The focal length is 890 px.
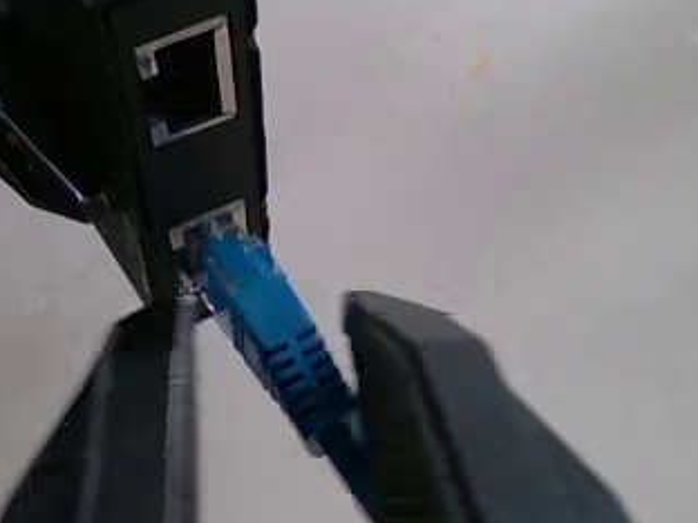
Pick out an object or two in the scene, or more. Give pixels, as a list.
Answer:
- blue Ethernet cable [265,327]

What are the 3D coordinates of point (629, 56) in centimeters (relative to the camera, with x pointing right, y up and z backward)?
(8.2, 6.1, -28.0)

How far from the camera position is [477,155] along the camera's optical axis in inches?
11.25

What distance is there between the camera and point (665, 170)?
0.254 meters

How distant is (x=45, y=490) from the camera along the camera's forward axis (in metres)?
0.064

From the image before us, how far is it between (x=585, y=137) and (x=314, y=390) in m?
0.195

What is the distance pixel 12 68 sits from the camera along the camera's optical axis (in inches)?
4.66

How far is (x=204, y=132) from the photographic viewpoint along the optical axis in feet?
0.361

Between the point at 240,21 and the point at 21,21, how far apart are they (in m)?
0.034

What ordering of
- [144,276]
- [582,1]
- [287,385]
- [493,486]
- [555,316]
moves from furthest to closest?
[582,1] > [555,316] > [144,276] > [287,385] > [493,486]

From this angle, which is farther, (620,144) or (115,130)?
(620,144)

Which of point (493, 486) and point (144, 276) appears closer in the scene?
point (493, 486)

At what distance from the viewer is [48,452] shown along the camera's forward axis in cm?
6.8

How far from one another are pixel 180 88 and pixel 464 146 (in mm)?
194

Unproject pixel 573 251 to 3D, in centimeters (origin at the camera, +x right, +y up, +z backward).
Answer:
(6.0, 0.3, -25.3)

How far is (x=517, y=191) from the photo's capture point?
272 millimetres

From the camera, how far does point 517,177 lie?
27.4 centimetres

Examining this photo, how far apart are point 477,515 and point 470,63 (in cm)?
25.9
